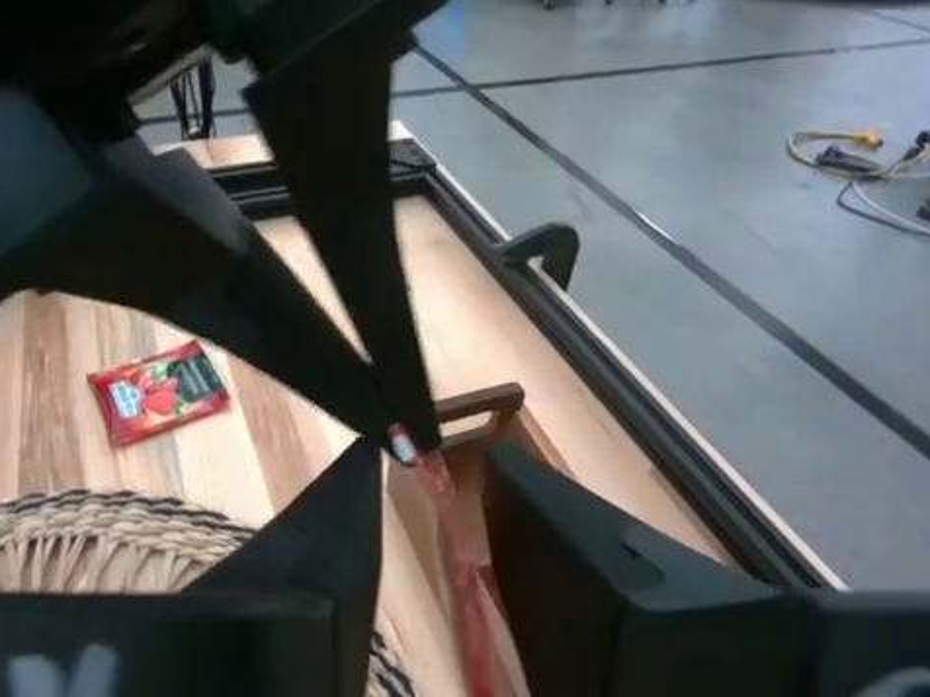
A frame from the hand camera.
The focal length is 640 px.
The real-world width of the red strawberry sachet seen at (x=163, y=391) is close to 73 millimetres.
